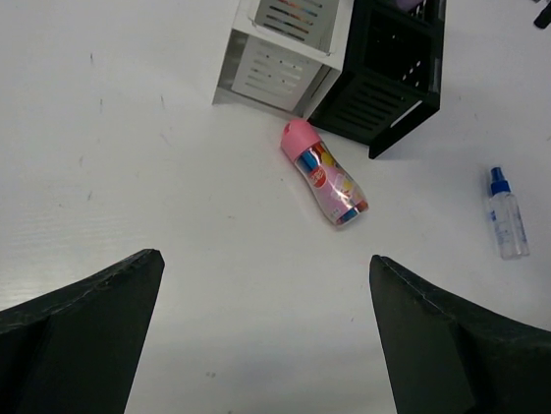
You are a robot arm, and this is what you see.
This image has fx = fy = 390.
depth from camera for the spot at x=501, y=349
Give it in centimeters. Answer in a sentence. -> That's 6.0cm.
Tell me how far into the scene the spot at x=192, y=187 sits, measured from the camera. Give it in centimeters. Answer in a sentence. -> I'd estimate 41.8cm.
Give me the range from the camera to the spot at x=58, y=110. Give it in centimeters. Tell me briefly. -> Somewhere near 39.8cm.
i need the depth for the spot at x=38, y=118
Give it in centimeters. Answer in a sentence. -> The depth is 39.0cm.
depth of the spot at x=327, y=99
Give it in centimeters. Tell me briefly. -> Somewhere near 41.9cm.
depth of the spot at x=179, y=91
Give it in centimeters. Tell me briefly. -> Around 44.6cm.
